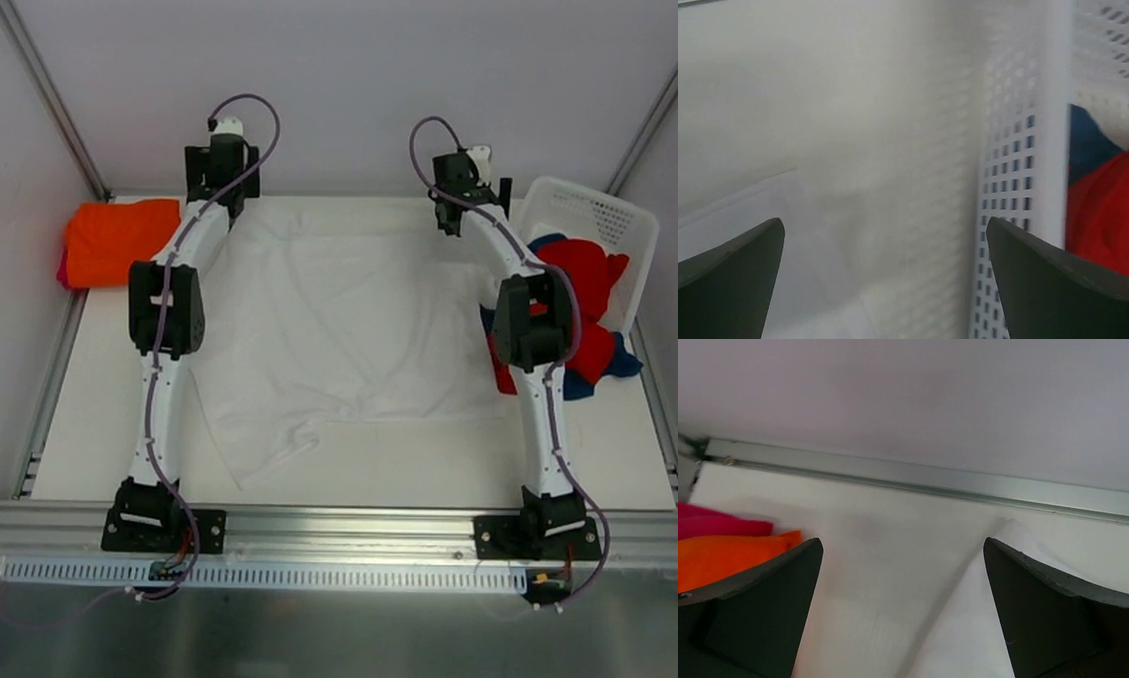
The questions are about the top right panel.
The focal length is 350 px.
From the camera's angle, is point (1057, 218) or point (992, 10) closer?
point (1057, 218)

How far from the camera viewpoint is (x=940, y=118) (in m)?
0.251

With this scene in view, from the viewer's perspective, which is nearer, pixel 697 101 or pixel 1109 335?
pixel 1109 335

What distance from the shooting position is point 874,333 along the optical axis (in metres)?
0.219

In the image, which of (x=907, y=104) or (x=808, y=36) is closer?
(x=808, y=36)

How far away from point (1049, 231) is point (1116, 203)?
11.4 cm

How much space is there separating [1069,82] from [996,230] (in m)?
0.078

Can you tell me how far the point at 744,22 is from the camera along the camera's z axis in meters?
0.204

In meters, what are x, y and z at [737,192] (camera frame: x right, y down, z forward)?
(-0.095, 0.013, 0.194)

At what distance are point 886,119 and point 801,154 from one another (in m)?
0.061

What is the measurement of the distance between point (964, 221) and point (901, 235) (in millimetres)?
50

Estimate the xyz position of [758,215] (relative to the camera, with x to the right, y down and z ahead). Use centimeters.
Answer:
(-8.4, 2.6, 19.8)

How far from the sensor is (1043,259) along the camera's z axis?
99 mm

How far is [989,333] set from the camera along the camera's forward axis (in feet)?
0.687

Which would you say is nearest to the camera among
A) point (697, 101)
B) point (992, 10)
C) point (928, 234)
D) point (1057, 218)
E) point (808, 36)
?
point (1057, 218)

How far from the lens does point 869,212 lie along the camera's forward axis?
22.5 centimetres

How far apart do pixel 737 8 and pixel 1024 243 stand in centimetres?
20.1

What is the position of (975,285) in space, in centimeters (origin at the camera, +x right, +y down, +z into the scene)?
(5.1, 8.2, 24.6)

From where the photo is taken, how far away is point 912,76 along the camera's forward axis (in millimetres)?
245

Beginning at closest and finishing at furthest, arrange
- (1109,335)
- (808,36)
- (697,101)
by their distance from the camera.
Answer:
(1109,335), (697,101), (808,36)

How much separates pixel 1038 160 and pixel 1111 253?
12.4 centimetres

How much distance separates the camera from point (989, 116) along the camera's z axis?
253mm

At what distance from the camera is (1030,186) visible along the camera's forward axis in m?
0.170
